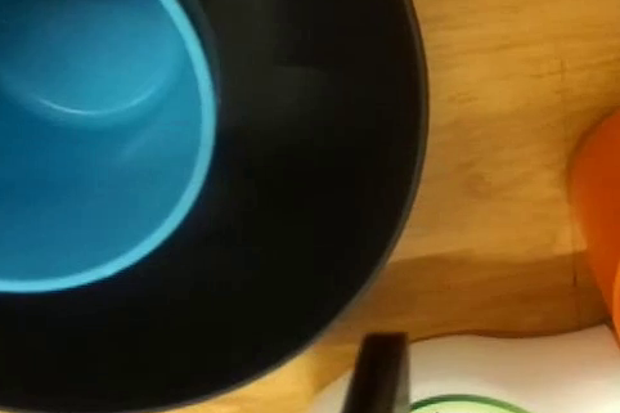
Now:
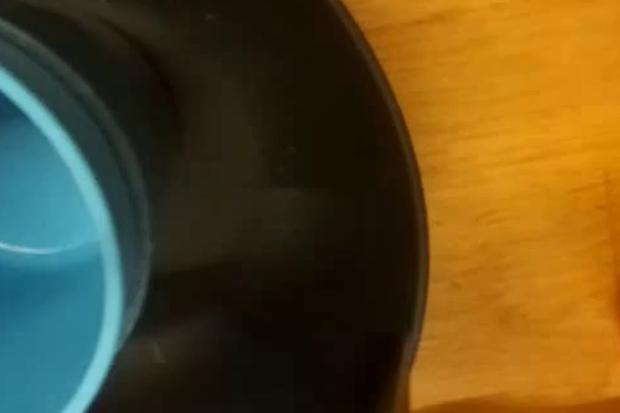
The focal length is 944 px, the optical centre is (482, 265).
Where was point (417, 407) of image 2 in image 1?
[395, 260]
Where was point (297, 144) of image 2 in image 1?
[307, 28]
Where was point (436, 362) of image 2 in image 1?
[413, 222]
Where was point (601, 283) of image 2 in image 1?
[553, 157]
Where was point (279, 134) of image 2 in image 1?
[290, 19]
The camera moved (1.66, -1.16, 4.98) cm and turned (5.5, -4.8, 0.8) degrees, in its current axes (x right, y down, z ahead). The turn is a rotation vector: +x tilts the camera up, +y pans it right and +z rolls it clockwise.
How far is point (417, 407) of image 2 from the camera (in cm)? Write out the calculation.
Same point in image 1: (395, 260)
Lens distortion: small
Corrected for the turn = (395, 260) rotated by (-5.5, 4.8, -0.8) degrees = (475, 351)
Disparity in x = 475 - 417 = 58 px
Pixels from centre = 475 - 482 = -7 px
Depth = (focal length × move right - pixels from centre × move ahead) / disparity = (944 × 1.66 - (-7) × 4.98) / 58 = (1567.04 - (-34.86)) / 58 = 1601.9 / 58 = 27.6 cm
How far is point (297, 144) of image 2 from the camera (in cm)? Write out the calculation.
Same point in image 1: (307, 28)
Lens distortion: small
Corrected for the turn = (307, 28) rotated by (-5.5, 4.8, -0.8) degrees = (388, 126)
Disparity in x = 388 - 297 = 91 px
Pixels from centre = 388 - 482 = -94 px
Depth = (focal length × move right - pixels from centre × move ahead) / disparity = (944 × 1.66 - (-94) × 4.98) / 91 = (1567.04 - (-468.12)) / 91 = 2035.16 / 91 = 22.4 cm
